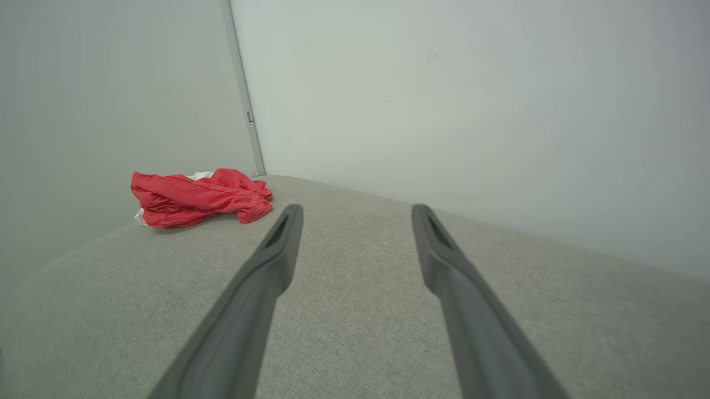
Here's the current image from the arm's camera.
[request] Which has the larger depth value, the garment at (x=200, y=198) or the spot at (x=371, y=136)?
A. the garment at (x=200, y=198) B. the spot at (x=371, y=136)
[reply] B. the spot at (x=371, y=136)
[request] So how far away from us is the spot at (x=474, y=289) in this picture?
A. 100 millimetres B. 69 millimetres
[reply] B. 69 millimetres
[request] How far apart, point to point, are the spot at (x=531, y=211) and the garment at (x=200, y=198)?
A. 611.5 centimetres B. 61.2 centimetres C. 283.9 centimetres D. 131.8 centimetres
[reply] B. 61.2 centimetres
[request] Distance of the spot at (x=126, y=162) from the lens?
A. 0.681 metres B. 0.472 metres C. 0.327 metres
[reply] A. 0.681 metres
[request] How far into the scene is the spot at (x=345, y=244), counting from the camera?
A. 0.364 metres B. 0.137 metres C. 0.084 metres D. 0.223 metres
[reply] A. 0.364 metres
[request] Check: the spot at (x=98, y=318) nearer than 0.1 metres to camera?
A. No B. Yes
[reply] A. No
